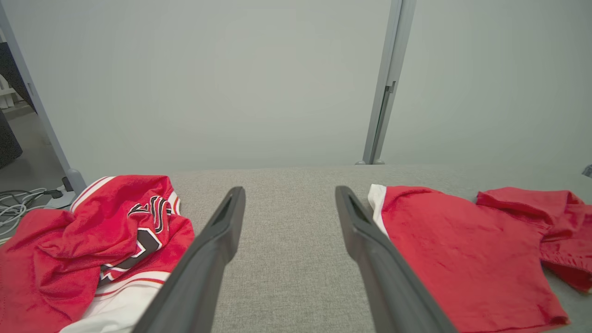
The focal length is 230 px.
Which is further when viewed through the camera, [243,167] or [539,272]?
[243,167]

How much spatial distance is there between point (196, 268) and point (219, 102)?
26.35 inches

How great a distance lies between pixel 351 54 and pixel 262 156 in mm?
402

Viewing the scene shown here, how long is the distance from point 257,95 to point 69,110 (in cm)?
53.9

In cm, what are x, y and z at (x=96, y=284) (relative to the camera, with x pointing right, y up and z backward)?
(-18.9, -10.2, -20.6)

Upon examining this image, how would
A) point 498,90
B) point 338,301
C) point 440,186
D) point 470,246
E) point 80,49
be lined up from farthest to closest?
point 498,90, point 80,49, point 440,186, point 470,246, point 338,301

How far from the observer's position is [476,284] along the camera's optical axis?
0.22 metres

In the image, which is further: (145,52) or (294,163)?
(294,163)

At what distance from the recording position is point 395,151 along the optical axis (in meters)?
0.81

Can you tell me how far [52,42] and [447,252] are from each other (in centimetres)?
93.7

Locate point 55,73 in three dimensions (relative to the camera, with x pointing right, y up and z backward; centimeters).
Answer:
(-64.3, 27.6, -56.8)

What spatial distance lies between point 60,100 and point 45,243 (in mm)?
656

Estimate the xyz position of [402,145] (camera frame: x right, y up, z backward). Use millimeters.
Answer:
(372, 111, -800)

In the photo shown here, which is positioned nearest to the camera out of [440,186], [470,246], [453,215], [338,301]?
[338,301]

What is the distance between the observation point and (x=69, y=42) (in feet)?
1.77

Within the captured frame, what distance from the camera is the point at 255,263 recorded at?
0.25 m

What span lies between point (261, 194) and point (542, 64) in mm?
991

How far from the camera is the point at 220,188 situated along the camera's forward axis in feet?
1.28

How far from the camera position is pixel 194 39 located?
0.57 metres

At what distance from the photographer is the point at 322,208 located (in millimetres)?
333

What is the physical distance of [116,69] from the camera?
1.919 ft

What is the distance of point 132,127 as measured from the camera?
2.177ft

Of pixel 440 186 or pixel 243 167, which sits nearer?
pixel 440 186
